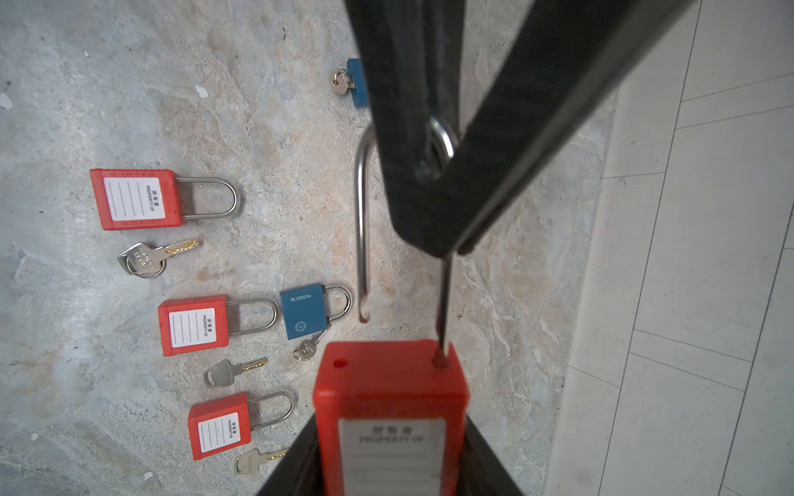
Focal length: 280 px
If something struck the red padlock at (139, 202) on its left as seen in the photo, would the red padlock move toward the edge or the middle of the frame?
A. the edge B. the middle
B
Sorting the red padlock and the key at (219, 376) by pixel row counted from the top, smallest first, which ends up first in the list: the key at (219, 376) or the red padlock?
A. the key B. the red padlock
B
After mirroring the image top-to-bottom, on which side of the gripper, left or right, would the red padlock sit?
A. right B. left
B
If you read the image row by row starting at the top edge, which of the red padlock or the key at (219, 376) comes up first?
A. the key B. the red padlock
B
